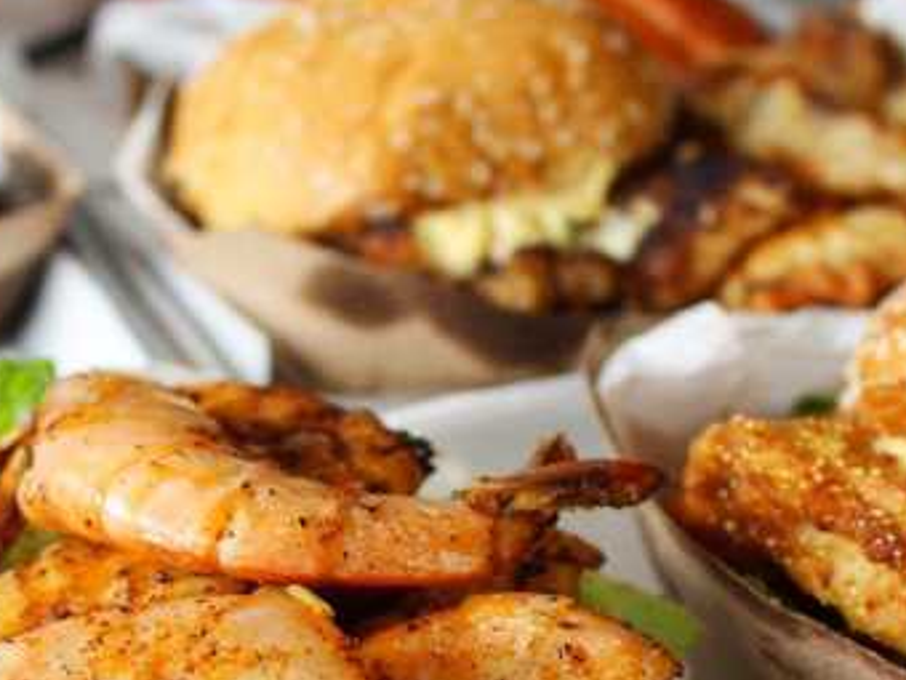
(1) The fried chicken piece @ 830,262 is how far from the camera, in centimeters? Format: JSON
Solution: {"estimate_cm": 60.4}
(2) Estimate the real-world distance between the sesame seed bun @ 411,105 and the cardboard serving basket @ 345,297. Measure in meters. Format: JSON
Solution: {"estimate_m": 0.047}
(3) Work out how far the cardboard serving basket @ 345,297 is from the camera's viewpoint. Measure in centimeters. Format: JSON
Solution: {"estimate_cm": 60.6}
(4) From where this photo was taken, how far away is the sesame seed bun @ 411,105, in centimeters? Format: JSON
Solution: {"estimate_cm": 62.4}
